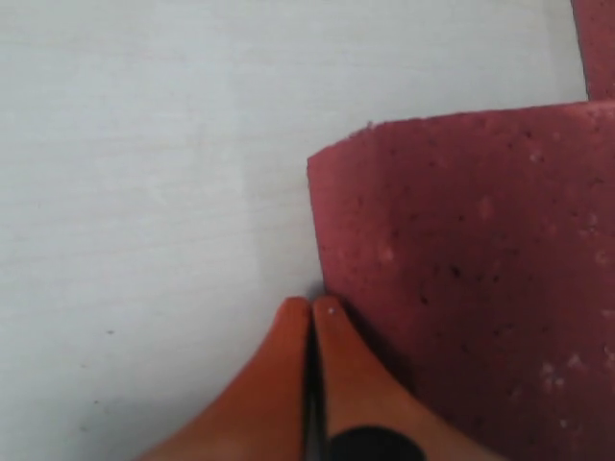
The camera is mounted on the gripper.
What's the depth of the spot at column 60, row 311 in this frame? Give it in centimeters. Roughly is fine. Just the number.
11
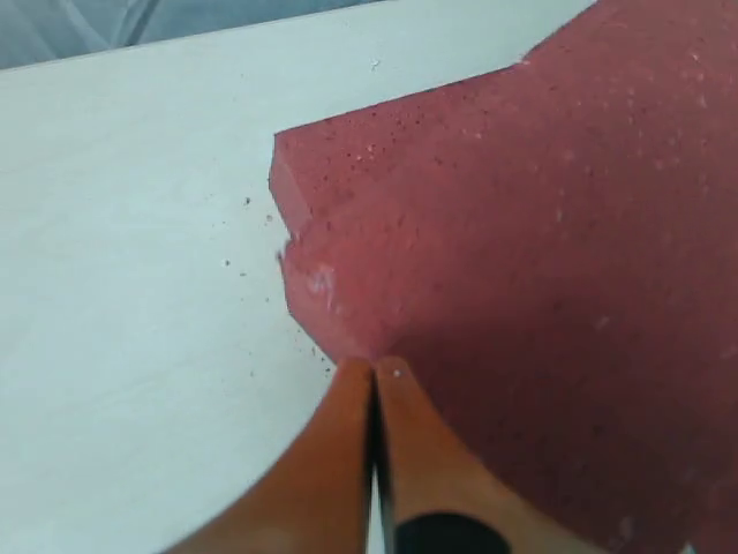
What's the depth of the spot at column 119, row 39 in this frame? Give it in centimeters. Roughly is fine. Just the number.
28
